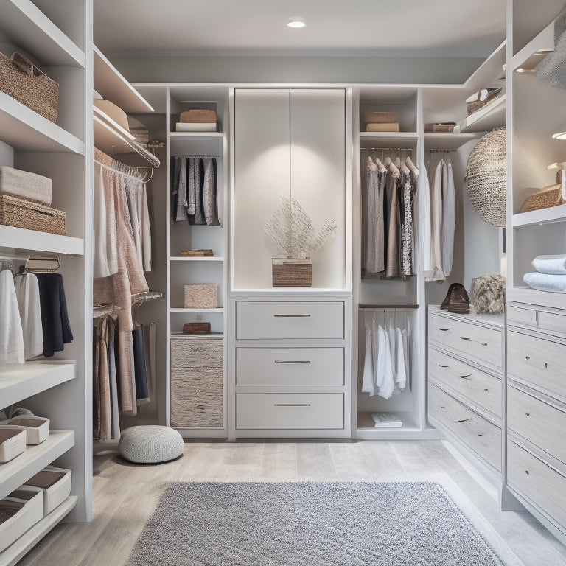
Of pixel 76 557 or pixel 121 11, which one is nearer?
pixel 76 557

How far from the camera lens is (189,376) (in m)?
3.89

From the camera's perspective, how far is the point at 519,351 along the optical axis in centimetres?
251

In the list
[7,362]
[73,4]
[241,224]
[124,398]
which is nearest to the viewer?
[7,362]

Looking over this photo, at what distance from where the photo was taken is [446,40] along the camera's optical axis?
13.1 feet

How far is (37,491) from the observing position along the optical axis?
89.7 inches

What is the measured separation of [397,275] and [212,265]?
4.53 ft

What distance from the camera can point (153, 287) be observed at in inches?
169

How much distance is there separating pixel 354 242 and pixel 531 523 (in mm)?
2047

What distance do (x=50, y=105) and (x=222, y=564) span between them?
193 centimetres

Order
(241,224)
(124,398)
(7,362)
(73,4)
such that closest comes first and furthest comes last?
(7,362) → (73,4) → (124,398) → (241,224)

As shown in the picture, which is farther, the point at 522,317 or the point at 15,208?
the point at 522,317

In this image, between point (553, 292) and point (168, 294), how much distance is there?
2496 millimetres

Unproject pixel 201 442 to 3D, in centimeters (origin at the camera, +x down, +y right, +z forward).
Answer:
(109, -56, 388)

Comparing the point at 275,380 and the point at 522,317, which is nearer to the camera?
the point at 522,317

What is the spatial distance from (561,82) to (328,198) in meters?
1.81

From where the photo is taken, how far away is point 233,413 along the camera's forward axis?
3.88 meters

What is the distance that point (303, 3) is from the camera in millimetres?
3406

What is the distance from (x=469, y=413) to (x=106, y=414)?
6.55 ft

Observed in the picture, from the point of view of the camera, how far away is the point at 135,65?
4246mm

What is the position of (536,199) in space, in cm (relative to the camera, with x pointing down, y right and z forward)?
(-37, 114, 254)

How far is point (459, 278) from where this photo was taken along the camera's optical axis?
4.32 meters

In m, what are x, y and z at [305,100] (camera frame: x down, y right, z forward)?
(-1.29, 0.16, 4.00)
